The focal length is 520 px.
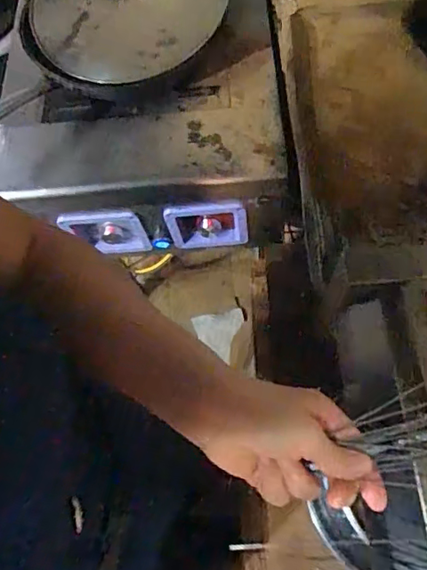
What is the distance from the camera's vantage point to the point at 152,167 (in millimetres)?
750

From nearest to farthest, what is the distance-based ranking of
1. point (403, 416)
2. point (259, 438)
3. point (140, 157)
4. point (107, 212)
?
point (259, 438) < point (403, 416) < point (140, 157) < point (107, 212)

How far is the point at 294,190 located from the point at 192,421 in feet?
1.506

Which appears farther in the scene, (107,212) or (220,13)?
(107,212)

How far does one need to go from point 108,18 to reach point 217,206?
1.078ft

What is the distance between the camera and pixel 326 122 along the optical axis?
0.766 m

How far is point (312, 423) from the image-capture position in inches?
15.03

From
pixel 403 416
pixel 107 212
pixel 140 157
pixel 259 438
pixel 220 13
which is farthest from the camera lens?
pixel 107 212

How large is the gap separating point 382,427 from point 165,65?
528 millimetres

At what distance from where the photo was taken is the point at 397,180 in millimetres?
734

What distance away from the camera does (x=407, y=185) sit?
72.8 centimetres

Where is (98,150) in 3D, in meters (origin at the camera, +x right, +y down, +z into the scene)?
(-0.174, -0.205, 0.762)

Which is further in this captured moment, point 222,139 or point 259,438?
point 222,139

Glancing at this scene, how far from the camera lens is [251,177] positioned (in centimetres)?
73.7

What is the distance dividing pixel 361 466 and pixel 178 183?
1.554 ft

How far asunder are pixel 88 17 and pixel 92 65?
75mm

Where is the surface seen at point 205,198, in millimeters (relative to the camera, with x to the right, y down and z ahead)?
(-13, -137, 787)

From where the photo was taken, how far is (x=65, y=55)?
2.295 ft

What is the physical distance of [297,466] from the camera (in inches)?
15.45

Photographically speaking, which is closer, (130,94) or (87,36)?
(87,36)

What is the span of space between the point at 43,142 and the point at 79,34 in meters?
0.175

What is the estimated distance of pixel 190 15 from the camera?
68.1 cm

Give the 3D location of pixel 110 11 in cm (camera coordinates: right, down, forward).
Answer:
(-15.2, -40.3, 70.7)
